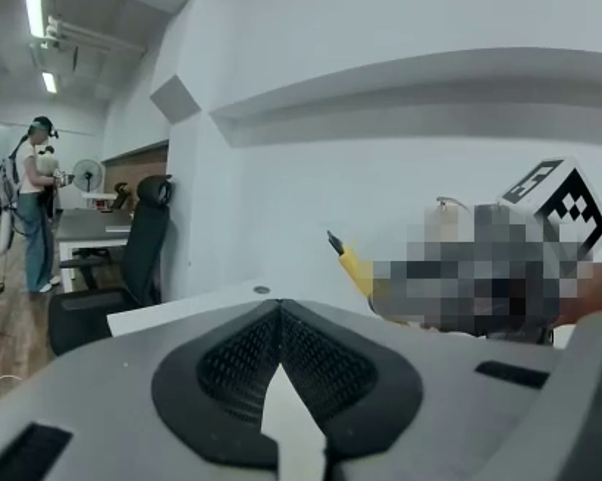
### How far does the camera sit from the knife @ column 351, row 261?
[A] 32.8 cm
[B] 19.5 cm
B

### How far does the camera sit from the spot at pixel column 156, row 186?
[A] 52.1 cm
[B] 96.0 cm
B

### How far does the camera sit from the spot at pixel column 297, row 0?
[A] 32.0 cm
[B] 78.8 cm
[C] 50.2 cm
C

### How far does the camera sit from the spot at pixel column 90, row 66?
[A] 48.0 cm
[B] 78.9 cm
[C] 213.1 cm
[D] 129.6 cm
C

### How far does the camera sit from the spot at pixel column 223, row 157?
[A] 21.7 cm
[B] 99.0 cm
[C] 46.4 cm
B

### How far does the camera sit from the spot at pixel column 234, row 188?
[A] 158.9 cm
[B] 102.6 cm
B

